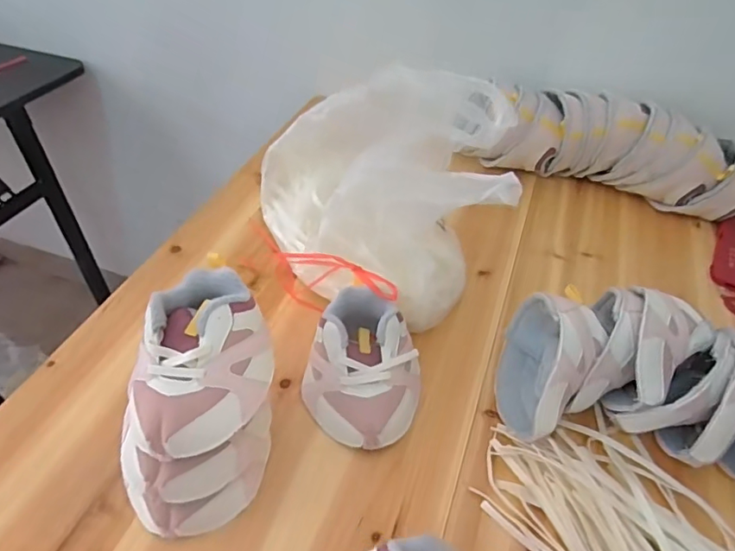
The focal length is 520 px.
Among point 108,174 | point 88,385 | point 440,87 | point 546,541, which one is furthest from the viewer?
point 108,174

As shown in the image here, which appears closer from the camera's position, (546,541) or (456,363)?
(546,541)

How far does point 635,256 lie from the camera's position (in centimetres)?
62.1

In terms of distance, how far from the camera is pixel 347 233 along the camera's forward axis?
0.496 metres

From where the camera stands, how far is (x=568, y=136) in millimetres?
672

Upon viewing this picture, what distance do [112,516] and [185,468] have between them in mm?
87

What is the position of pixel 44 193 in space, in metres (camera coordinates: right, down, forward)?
(-0.715, -0.183, 1.167)

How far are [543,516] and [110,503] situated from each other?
1.082ft

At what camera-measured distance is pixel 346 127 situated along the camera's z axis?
1.865 ft

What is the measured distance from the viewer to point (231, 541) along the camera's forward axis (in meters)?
0.379

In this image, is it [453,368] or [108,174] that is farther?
[108,174]

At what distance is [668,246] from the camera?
25.24 inches

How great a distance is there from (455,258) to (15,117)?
0.998 m

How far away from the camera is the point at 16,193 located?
3.627 ft

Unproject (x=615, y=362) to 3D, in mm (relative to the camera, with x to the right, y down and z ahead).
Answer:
(200, 70, 415)

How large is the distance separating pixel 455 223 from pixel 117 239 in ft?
4.122

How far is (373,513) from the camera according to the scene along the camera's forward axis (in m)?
0.395

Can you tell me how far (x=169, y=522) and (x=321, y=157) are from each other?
0.403 metres

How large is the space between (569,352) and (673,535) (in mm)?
145

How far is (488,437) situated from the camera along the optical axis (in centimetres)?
44.1

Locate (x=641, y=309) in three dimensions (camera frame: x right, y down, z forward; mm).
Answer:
(227, 28, 424)

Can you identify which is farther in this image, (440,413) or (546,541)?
(440,413)

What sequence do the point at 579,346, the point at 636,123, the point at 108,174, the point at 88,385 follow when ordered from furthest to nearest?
1. the point at 108,174
2. the point at 636,123
3. the point at 88,385
4. the point at 579,346
